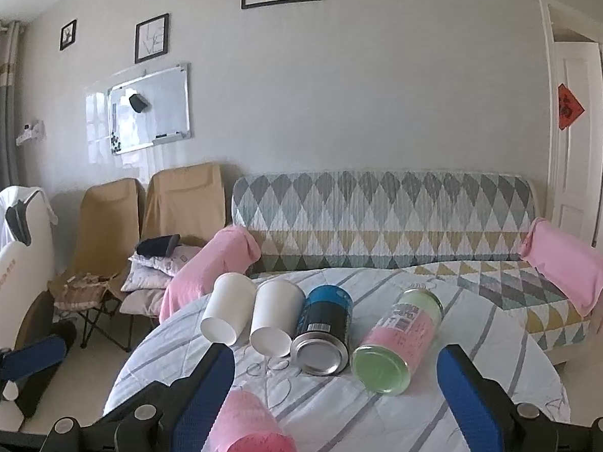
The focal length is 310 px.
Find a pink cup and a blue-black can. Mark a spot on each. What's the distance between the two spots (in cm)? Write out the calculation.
Pink cup: at (248, 440), depth ≈ 19.5 cm
Blue-black can: at (324, 326), depth ≈ 32.9 cm
Difference across the image ≈ 8.1 cm
Depth difference = 32.9 − 19.5 = 13.4 cm
Total distance = √(difference across the image² + depth difference²) = √(8.1² + 13.4²) = 15.7 cm
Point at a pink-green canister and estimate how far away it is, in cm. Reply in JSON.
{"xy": [391, 351], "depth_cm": 28.2}
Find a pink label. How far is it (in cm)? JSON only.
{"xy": [406, 330], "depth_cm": 30.7}
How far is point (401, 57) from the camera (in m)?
1.302
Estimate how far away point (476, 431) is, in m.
0.076
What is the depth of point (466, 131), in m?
1.444
